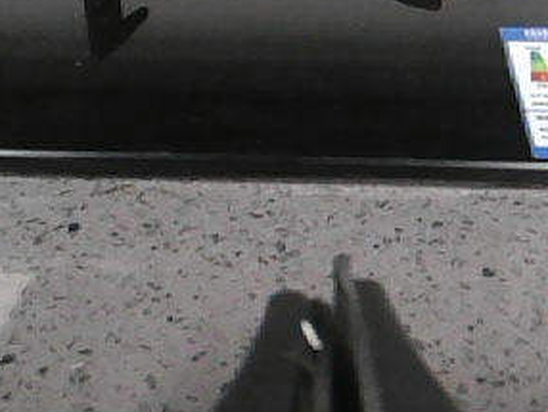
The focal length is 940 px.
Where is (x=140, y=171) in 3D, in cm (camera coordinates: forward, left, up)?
(22.8, 3.2, 0.8)

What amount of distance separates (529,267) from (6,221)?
116mm

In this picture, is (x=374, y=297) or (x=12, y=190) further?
(x=12, y=190)

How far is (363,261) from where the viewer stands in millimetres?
202

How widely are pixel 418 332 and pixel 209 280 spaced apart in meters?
0.04

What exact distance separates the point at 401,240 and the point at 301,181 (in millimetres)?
31

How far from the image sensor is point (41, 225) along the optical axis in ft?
0.71

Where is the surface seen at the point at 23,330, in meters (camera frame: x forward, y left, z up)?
(0.191, 0.049, -0.024)

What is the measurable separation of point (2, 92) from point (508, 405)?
6.05 inches

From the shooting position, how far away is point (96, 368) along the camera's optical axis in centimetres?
18.2

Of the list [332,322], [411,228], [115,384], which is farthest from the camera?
[411,228]

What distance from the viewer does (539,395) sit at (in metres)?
0.17

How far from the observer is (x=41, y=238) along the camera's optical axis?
0.21 m

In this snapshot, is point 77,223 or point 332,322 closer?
point 332,322

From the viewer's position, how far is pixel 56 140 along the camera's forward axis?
233 millimetres

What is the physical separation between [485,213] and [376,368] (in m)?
0.13

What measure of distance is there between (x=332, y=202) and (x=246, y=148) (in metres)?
0.03

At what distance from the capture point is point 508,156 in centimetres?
21.9

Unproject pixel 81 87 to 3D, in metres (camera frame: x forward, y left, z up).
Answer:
(0.251, 0.051, 0.032)

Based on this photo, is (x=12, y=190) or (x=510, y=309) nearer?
(x=510, y=309)

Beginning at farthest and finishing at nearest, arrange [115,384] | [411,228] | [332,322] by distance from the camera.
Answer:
[411,228], [115,384], [332,322]

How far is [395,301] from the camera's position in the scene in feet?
0.63

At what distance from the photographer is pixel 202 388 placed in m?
0.18
